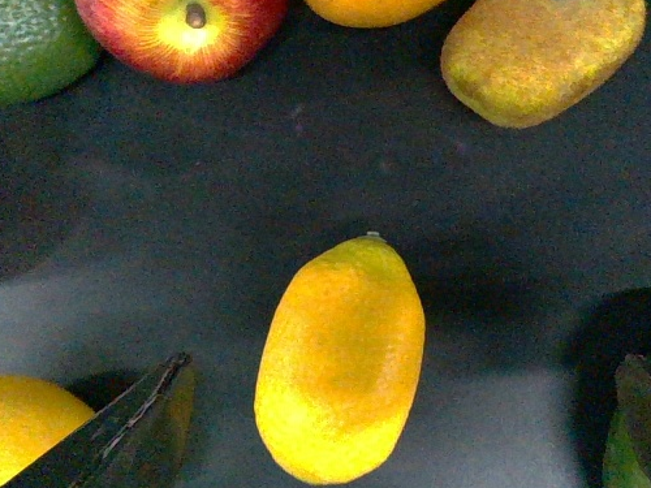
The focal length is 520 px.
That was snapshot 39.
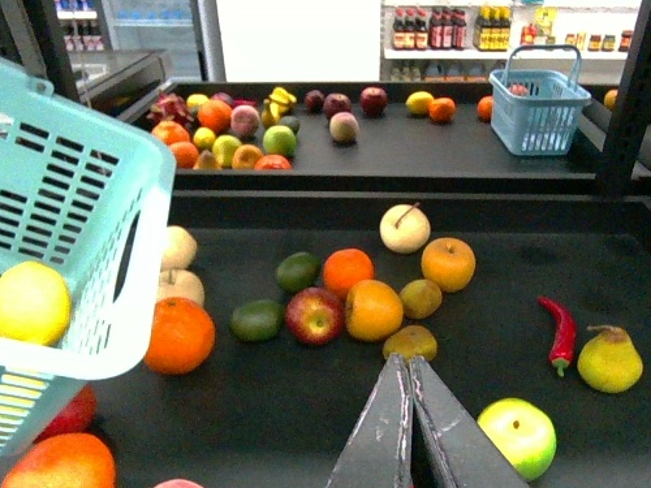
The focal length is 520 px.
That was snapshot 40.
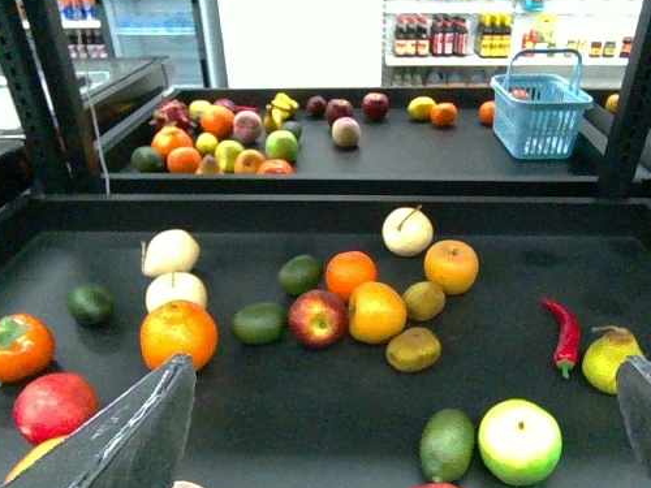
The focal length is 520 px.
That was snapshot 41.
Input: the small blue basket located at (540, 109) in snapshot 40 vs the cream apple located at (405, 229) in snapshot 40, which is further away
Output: It would be the small blue basket.
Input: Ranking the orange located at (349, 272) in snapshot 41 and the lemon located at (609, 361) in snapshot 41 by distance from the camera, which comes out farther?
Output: The orange, by depth.
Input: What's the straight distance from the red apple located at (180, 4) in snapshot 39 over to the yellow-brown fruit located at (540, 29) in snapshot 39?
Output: About 124 mm.
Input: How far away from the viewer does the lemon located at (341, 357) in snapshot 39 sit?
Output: Roughly 155 mm from the viewpoint.
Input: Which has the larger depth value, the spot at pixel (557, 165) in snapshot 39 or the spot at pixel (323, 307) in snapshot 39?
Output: Probably the spot at pixel (557, 165) in snapshot 39.
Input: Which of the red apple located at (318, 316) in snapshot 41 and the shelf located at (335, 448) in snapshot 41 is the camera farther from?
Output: The red apple is further away.
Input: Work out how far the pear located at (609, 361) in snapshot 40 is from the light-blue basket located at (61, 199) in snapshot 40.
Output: They're about 646 mm apart.
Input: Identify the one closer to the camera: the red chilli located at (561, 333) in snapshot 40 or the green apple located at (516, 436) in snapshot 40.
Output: The green apple is in front.
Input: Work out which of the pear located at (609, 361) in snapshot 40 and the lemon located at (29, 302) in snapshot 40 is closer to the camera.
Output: That's the lemon.
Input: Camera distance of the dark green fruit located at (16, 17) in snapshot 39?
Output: Maybe 210 mm.
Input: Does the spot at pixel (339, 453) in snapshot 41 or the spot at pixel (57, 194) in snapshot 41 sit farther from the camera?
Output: I think the spot at pixel (57, 194) in snapshot 41.
